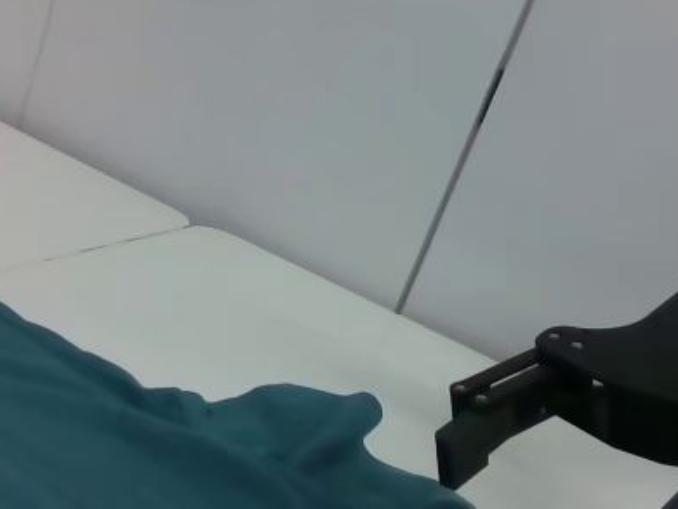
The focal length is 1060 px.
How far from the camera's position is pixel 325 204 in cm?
88.1

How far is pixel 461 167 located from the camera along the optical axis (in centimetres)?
84.2

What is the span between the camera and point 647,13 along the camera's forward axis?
782 millimetres

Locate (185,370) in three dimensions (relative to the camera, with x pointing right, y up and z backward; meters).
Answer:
(-0.088, -0.066, -0.597)

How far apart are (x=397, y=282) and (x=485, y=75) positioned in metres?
0.18

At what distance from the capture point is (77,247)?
0.72 m

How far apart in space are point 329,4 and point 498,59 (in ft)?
0.46

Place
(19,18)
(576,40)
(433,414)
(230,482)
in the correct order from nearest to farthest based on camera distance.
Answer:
(230,482) < (433,414) < (576,40) < (19,18)

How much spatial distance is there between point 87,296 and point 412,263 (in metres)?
0.31

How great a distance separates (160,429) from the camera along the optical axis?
502mm

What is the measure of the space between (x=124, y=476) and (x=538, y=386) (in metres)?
0.18

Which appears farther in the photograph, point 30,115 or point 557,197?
point 30,115

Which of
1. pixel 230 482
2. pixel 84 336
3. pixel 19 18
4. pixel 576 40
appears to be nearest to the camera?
pixel 230 482

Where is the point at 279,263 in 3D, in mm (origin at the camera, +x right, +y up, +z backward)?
(-49, -7, -863)

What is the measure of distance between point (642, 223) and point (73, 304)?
0.43 m

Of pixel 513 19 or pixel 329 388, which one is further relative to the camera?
pixel 513 19

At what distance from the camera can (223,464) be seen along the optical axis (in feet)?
1.61

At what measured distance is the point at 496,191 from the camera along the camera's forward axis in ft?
2.75

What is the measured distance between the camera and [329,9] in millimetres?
853

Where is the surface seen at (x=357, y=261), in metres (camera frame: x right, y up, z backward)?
(0.015, -0.006, -0.879)

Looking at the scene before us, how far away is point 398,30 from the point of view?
83.9 cm

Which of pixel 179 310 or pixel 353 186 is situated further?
pixel 353 186

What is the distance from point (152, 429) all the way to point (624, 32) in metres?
0.48
